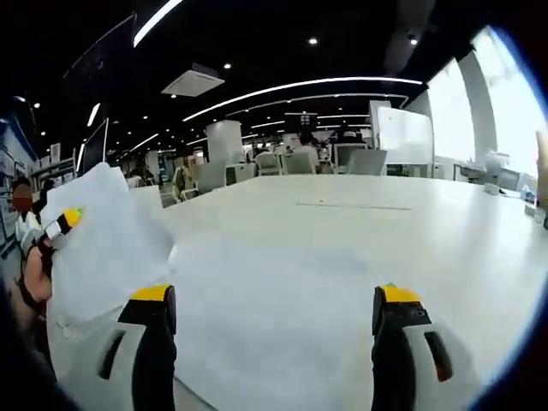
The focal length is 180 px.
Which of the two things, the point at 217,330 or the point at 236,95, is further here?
the point at 236,95

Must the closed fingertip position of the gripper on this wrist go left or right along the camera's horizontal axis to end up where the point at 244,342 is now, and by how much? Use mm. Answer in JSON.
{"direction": "left", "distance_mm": 34}

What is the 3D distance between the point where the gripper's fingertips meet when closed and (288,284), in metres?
0.053

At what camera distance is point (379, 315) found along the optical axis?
0.219 feet

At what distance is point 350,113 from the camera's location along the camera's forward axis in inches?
199.81

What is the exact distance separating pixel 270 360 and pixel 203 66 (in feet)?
11.745

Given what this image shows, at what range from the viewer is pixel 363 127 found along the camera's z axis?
5109 millimetres

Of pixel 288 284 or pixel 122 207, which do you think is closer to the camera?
pixel 288 284

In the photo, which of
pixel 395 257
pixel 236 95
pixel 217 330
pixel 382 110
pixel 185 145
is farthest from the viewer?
pixel 185 145

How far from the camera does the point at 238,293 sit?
0.166m

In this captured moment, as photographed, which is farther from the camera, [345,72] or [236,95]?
[236,95]

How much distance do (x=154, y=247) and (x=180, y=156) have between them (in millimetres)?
5450

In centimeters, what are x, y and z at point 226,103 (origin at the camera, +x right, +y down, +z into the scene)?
(-128.5, -281.1, 414.1)

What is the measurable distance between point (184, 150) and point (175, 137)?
0.515 metres

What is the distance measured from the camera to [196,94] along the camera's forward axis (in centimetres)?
298.5

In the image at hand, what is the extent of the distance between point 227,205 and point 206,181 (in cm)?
212.3

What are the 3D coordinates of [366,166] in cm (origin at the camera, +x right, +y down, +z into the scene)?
(61.0, -27.2, 105.7)

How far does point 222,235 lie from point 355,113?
20.983 feet

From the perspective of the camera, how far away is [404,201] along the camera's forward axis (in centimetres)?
39.0

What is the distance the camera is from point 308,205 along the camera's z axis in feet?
1.426

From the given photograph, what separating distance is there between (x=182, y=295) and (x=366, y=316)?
0.594 ft

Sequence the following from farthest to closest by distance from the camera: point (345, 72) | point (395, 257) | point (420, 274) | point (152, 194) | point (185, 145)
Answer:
point (185, 145) > point (345, 72) > point (152, 194) > point (395, 257) > point (420, 274)

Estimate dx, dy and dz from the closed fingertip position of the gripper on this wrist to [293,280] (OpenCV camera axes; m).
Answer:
(0.009, 0.022, 0.053)

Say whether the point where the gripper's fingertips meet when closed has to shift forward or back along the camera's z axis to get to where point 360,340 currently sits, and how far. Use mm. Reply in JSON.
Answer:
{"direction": "back", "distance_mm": 32}

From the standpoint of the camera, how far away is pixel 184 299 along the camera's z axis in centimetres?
15.4

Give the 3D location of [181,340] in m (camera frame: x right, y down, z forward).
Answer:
(-0.076, 0.109, 0.104)

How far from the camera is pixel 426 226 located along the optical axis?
0.244 meters
